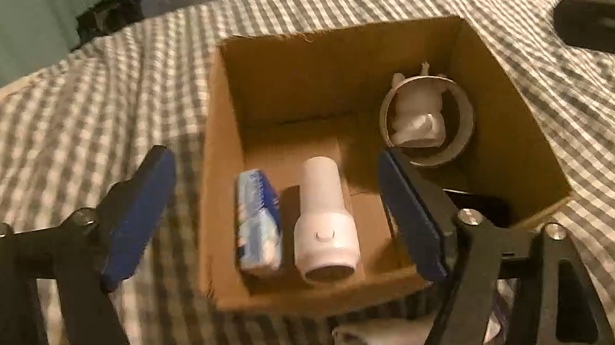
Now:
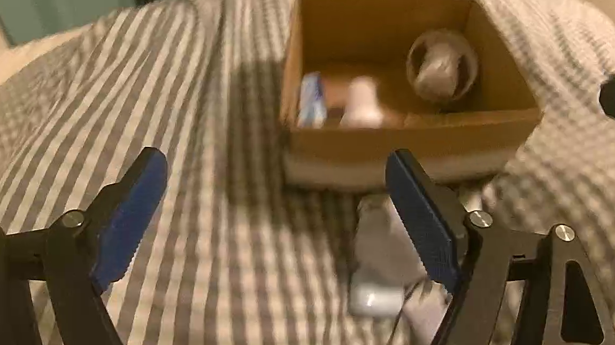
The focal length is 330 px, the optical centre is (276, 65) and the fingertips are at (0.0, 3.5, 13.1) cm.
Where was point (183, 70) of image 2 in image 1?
[88, 169]
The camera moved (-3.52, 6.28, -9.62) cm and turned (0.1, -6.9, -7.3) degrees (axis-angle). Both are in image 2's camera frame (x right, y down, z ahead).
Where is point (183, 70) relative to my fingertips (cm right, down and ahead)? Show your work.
Match in image 1: (88, 169)
Lens distortion: too large to triangulate
Depth ≈ 33.9 cm
Right of the camera ≈ -9.8 cm
Down from the camera ≈ 0.5 cm
From the fingertips = (right, down, depth) - fingertips = (-9.8, 0.5, 33.9) - (0.0, 3.5, 13.1) = (-9.8, -3.0, 20.8) cm
Is that point where the fingertips would close? no
